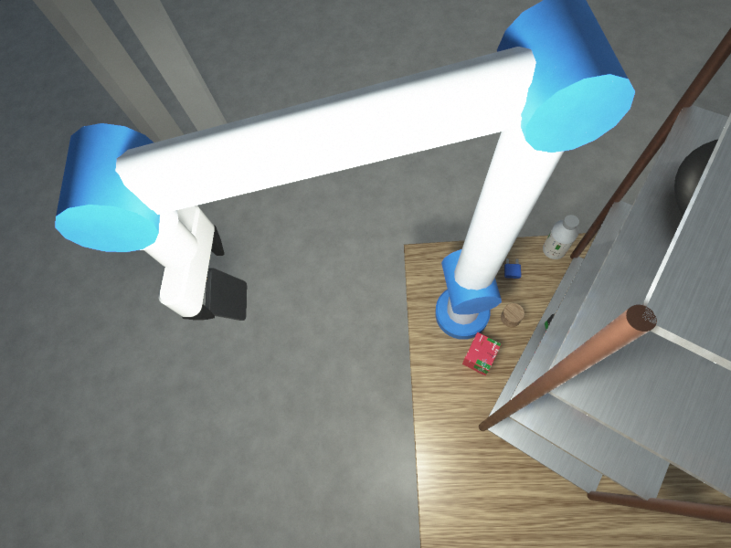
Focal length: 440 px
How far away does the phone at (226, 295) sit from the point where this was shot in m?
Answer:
0.74 m
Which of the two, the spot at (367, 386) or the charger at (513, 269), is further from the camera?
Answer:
The spot at (367, 386)
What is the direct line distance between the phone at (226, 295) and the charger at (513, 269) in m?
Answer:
0.65 m
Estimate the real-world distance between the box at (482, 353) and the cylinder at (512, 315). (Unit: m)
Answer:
0.12 m
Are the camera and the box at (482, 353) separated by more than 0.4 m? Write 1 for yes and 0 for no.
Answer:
1
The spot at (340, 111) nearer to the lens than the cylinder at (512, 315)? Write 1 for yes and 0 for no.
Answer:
1
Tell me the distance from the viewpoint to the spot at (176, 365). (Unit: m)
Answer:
1.68 m
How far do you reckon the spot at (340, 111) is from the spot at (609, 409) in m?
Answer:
0.41 m
